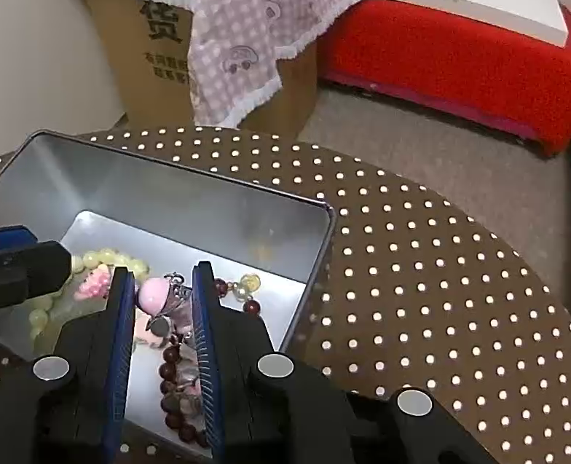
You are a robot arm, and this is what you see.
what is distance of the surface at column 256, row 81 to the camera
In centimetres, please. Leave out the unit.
76.7

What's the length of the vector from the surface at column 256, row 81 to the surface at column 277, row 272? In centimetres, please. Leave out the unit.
62.4

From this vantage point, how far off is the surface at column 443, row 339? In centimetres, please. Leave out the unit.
19.9

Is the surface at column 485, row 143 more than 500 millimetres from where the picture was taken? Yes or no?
yes

